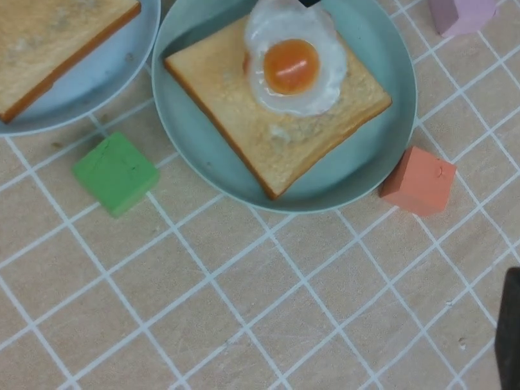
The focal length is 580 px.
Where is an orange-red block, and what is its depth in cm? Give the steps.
Position in the image: (418, 182)
Edges: (406, 210), (433, 154)
Size in the image = sqrt((433 - 406)^2 + (210 - 154)^2) = 62 px
Actual size ≈ 4.4 cm
Depth = focal length * actual size / size in the image = 580 * 4.4 / 62 = 41.2 cm
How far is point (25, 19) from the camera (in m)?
0.36
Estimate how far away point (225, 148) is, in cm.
39.6
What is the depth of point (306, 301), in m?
0.39
